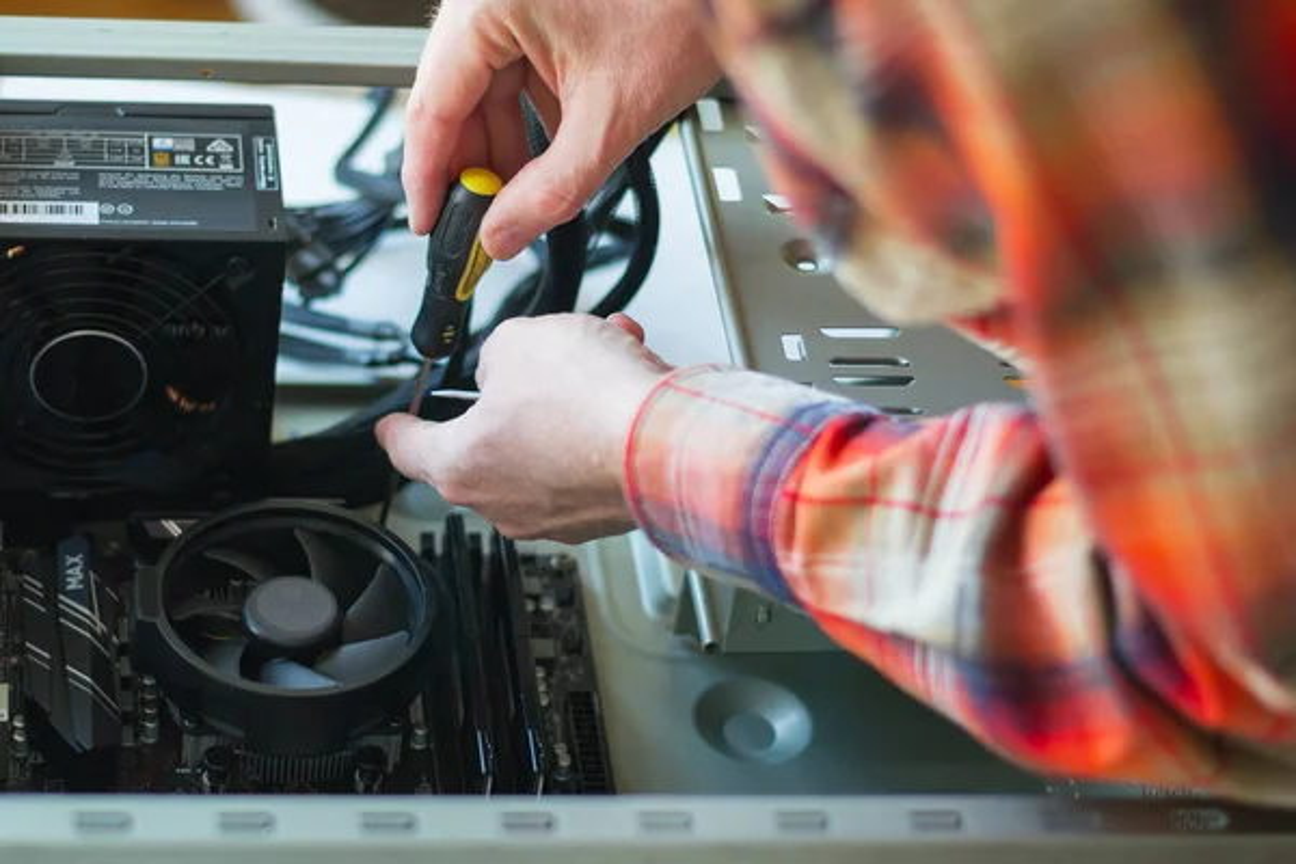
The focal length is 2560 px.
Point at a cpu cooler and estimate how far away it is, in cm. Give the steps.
Position in the image: (290, 625)
Edge pixels: (137, 621), (452, 633)
Size in the image = √((452 - 137)² + (633 - 621)²) = 315 px
Actual size ≈ 11.5 cm
Depth = focal length × actual size / size in the image = 2560 × 11.5 / 315 = 93.5 cm
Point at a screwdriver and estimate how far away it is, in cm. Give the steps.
Position in the image: (448, 281)
Edge pixels: (383, 523), (478, 169)
Size in the image = √((478 - 383)² + (523 - 169)²) = 367 px
Actual size ≈ 13.7 cm
Depth = focal length × actual size / size in the image = 2560 × 13.7 / 367 = 95.6 cm
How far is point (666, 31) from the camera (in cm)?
94.9
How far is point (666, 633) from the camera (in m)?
1.038
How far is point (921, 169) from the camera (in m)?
0.687
